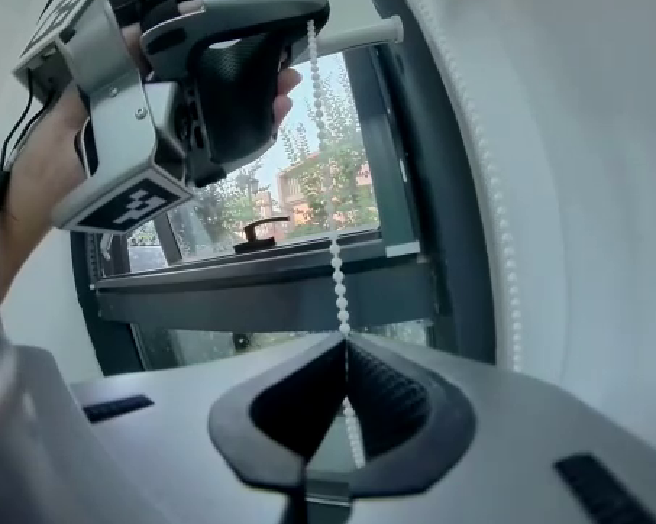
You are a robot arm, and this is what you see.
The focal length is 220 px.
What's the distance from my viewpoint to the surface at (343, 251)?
Approximately 0.213 m.
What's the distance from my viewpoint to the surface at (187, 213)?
Approximately 0.576 m.
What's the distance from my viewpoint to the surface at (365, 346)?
Approximately 0.097 m.
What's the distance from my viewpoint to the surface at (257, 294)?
Approximately 0.267 m.
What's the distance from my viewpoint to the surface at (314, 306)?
Approximately 0.248 m.
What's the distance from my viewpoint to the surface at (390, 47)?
Approximately 0.142 m.
